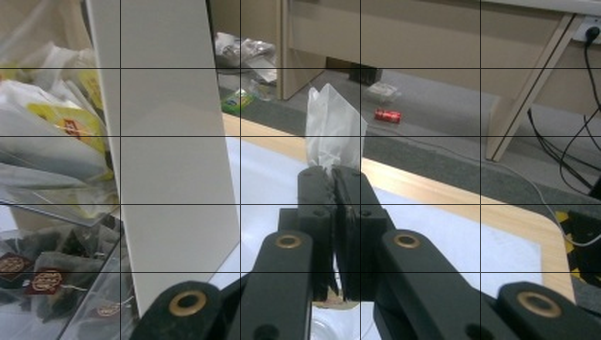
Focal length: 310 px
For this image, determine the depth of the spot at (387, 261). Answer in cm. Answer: Roughly 6.8 centimeters.
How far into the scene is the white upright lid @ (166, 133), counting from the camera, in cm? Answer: Roughly 18.1 centimeters.
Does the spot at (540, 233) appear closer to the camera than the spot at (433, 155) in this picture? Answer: Yes.
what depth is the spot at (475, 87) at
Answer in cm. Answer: Roughly 132.8 centimeters.
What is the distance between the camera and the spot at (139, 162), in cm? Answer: Roughly 16.8 centimeters.
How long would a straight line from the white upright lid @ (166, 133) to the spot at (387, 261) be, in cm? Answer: Roughly 15.5 centimeters.
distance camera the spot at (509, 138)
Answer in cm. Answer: Roughly 138.8 centimeters.
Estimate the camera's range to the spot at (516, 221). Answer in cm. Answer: Roughly 37.2 centimeters.
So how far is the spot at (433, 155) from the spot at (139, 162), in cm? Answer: Roughly 150.4 centimeters.
